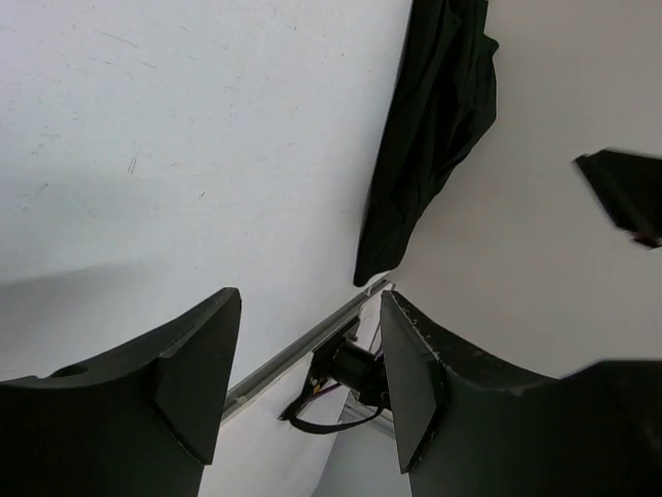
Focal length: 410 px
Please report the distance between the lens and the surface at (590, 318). 707 mm
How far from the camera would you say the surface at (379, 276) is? 776 mm
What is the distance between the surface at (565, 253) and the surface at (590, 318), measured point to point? 125 mm
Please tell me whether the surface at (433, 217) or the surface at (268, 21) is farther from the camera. The surface at (433, 217)
